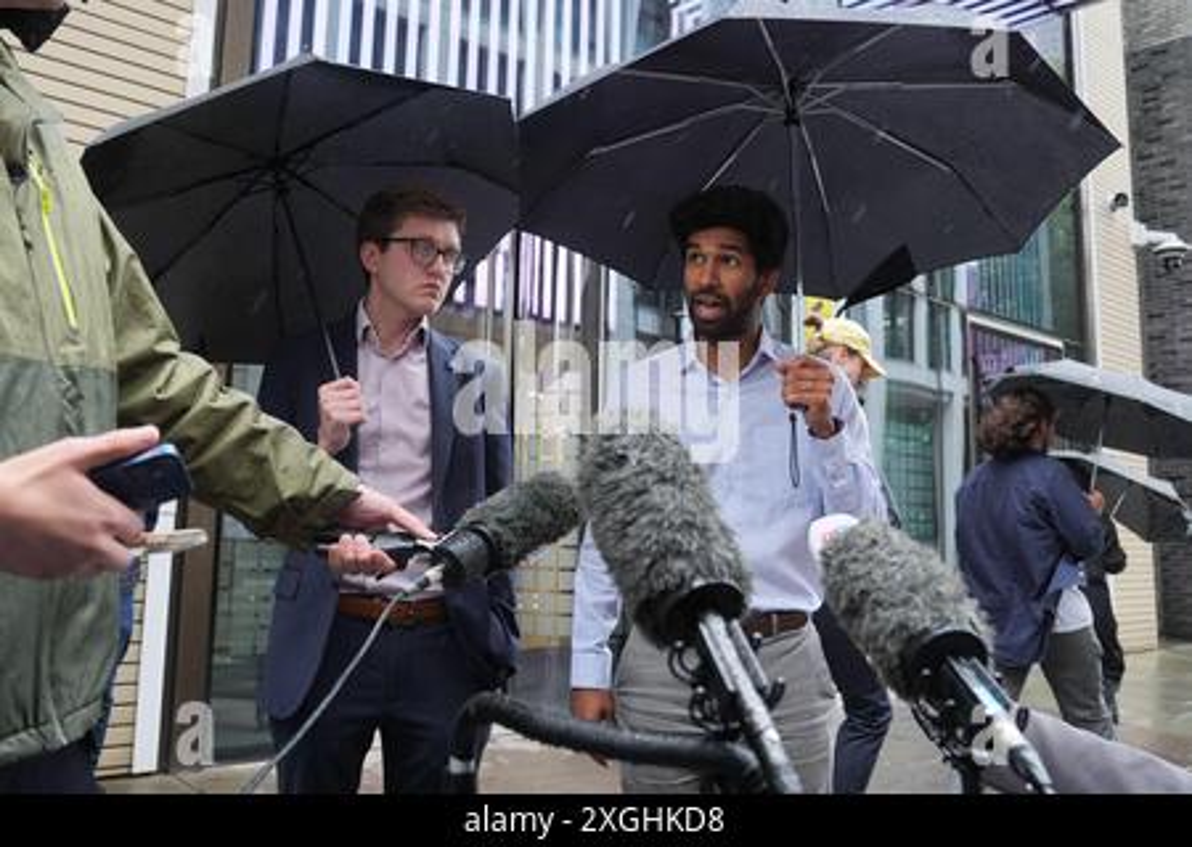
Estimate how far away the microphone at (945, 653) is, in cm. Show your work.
Edge pixels: (832, 514), (1050, 793)
Physical size across the view ≈ 42.1 cm
Size in pixels = √((1050 - 832)² + (793 - 514)²) = 354 px
Focal length ≈ 1030 px
Distance = focal length · physical size / size in pixels = 1030 · 42.1 / 354 = 122.5 cm
